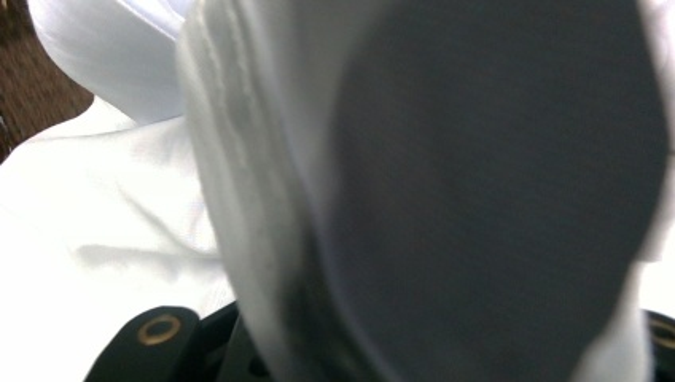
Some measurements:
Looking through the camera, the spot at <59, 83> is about 26 cm away.
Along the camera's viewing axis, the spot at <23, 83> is 26 cm out.
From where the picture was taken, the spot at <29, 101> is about 25 cm away.
